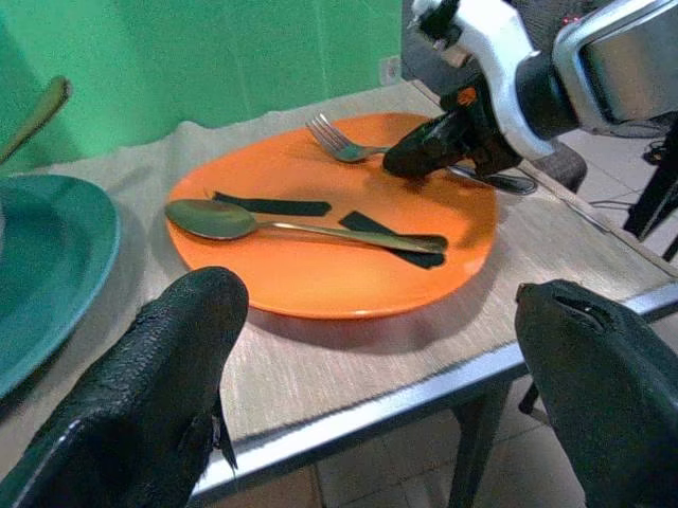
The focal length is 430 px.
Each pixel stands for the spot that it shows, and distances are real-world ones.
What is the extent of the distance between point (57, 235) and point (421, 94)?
335 millimetres

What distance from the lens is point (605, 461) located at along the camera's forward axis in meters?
0.069

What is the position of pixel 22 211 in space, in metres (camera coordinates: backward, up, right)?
(-0.299, 0.032, -0.222)

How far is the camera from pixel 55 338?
0.672ft

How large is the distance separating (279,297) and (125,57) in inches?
10.43

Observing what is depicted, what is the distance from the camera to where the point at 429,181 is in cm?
31.1

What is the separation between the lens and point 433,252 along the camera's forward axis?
257mm

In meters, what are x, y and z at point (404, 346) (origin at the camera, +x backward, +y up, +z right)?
(-0.220, -0.045, 0.031)

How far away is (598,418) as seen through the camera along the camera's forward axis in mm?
70

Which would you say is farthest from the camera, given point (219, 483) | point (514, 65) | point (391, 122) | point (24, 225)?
point (391, 122)

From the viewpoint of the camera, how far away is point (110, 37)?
1.131ft

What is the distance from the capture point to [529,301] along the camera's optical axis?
0.094 metres

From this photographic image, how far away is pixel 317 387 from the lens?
0.684ft

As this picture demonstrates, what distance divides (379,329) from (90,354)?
15.6 centimetres

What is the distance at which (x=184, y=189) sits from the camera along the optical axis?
315 millimetres

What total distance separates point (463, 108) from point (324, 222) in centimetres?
11.0

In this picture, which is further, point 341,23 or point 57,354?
point 341,23

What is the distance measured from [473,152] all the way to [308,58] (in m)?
0.224

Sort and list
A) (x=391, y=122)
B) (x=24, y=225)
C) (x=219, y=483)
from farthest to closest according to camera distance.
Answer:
(x=391, y=122) → (x=24, y=225) → (x=219, y=483)

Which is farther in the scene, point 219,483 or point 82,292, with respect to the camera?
point 82,292

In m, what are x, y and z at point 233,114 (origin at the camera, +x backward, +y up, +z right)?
(-0.419, 0.138, -0.106)

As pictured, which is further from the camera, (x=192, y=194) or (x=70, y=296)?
(x=192, y=194)

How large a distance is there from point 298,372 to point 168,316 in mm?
151
